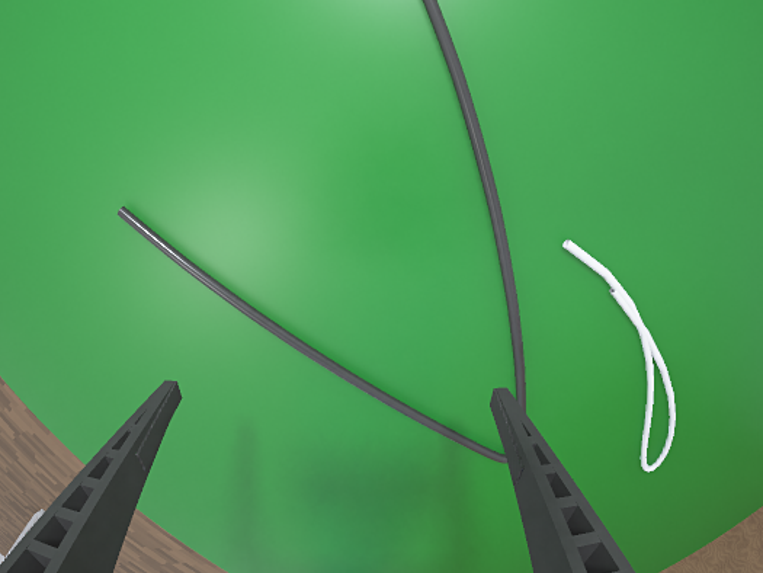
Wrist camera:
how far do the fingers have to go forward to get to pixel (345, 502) around 8.6 centimetres
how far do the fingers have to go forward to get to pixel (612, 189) around 8.7 centimetres
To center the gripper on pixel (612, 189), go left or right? right
